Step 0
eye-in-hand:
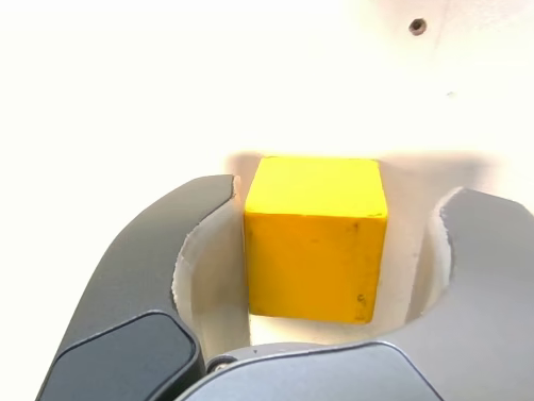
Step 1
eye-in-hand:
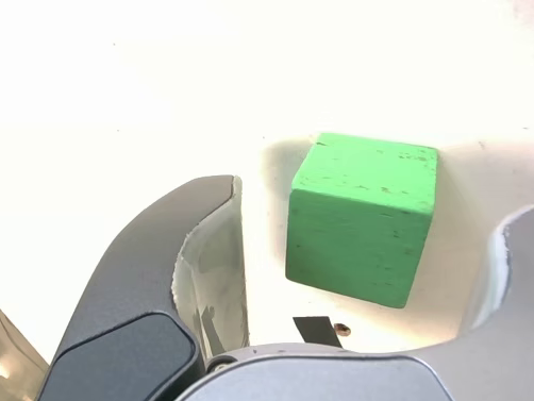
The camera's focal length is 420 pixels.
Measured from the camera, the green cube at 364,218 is 12.2 centimetres away.
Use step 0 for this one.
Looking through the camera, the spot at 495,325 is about 6.5 centimetres away.
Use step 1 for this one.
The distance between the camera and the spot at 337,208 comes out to 12.3 centimetres.
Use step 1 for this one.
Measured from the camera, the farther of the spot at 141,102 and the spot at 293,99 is the spot at 141,102.
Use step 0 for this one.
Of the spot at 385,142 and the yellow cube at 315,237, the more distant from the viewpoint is the spot at 385,142.
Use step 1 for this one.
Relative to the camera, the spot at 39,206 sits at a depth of 24.0 centimetres.
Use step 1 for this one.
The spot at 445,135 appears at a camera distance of 14.2 centimetres.
